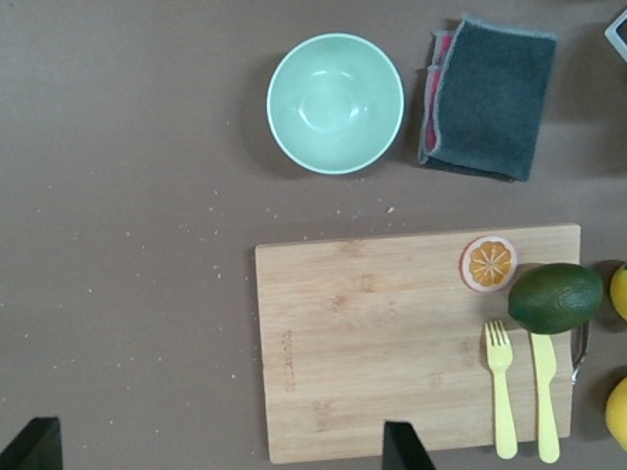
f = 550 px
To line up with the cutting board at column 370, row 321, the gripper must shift right.
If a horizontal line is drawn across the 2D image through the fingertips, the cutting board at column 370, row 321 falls above it.
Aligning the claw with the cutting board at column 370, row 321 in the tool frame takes 12.4 cm right and 7.3 cm down.
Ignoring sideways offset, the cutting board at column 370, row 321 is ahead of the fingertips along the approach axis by 38.6 cm.
